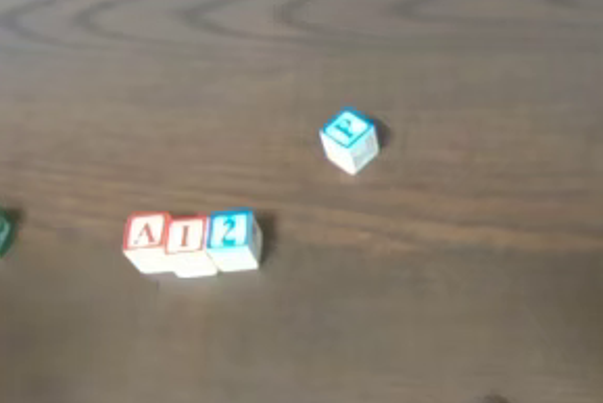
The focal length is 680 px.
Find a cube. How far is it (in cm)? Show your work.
Position in the image: (351, 145)
Edges: (331, 119), (371, 159)
Size in pixels = √((371 - 331)² + (159 - 119)²) = 57 px
Physical size ≈ 4.1 cm
Depth = focal length · physical size / size in pixels = 680 · 4.1 / 57 = 48.9 cm
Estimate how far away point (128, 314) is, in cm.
47.6
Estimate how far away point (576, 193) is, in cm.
47.5
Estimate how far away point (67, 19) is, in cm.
65.1
